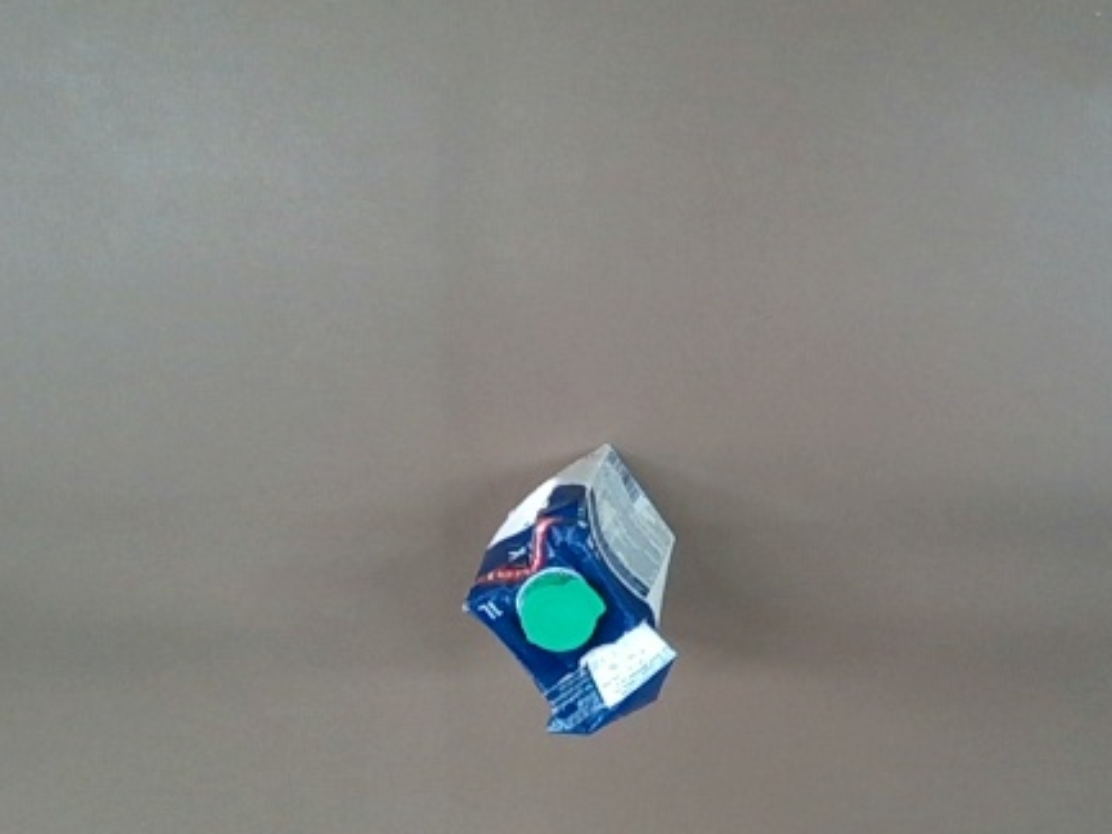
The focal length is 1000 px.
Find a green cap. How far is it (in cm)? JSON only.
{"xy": [558, 606], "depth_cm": 39.9}
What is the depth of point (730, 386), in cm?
57.0
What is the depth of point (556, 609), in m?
0.40
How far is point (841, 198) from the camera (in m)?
0.55
